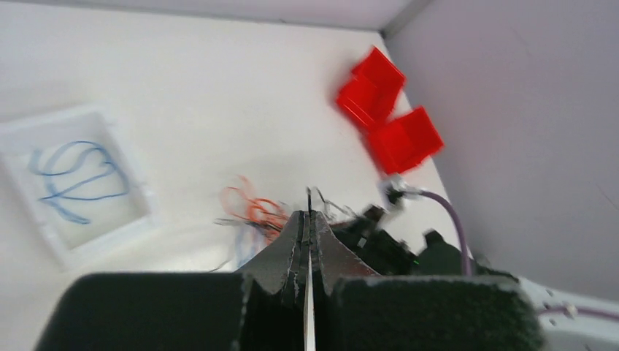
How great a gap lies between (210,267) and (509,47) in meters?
0.780

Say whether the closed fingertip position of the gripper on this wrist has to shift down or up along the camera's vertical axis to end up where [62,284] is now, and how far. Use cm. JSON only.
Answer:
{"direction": "down", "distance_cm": 11.7}

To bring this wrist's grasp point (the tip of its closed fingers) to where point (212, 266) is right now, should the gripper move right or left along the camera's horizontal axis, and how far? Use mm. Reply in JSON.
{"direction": "left", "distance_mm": 159}

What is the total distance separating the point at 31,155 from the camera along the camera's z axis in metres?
0.418

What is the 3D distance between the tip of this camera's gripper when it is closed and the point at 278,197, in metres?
0.449

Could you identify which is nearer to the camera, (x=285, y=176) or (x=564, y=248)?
(x=285, y=176)

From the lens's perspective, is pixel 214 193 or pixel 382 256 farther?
pixel 214 193

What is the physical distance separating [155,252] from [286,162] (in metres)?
0.279

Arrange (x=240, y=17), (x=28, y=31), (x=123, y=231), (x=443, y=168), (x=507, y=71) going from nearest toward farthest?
1. (x=123, y=231)
2. (x=28, y=31)
3. (x=240, y=17)
4. (x=507, y=71)
5. (x=443, y=168)

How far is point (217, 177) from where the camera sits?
1.786 ft

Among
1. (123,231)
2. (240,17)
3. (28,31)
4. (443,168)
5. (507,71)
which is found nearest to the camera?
(123,231)

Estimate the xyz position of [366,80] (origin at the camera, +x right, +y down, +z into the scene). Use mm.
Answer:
(133, -248, 807)

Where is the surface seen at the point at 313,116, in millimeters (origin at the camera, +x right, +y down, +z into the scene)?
(-1, -135, 694)

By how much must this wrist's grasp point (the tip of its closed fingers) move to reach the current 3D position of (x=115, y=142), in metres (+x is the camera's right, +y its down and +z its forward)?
(-0.257, -0.065, 0.260)

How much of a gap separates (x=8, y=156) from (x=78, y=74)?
0.610ft

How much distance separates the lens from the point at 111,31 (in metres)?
0.523

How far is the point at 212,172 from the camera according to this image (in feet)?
1.778

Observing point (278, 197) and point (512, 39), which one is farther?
point (512, 39)

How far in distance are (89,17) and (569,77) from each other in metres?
0.906

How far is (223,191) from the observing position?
1.780 ft

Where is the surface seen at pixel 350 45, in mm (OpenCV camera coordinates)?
(97, -348, 831)

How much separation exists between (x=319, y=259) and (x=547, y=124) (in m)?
0.807

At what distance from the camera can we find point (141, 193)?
0.418 m

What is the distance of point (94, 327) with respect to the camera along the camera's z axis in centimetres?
3.0

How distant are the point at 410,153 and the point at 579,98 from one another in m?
0.358

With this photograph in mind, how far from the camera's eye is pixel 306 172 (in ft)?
2.107

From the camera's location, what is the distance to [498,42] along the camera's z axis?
73.0cm
